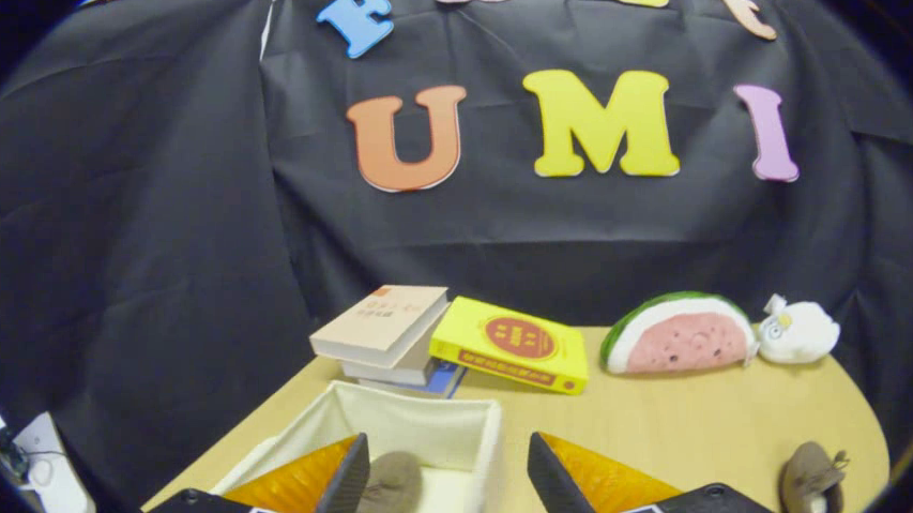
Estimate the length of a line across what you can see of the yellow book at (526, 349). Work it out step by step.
True size ≈ 26.5 cm
Edges: (438, 324), (587, 366)
Size in the image = √((587 − 438)² + (366 − 324)²) = 155 px
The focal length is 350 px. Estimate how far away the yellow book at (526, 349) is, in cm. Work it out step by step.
Depth = focal length × true size ÷ size in the image = 350 × 26.5 ÷ 155 = 59.8 cm
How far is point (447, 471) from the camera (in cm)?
35.5
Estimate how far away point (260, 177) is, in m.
0.84
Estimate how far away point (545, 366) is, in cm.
51.9
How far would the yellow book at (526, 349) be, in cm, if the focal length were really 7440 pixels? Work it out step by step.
Depth = focal length × true size ÷ size in the image = 7440 × 26.5 ÷ 155 = 1272.0 cm
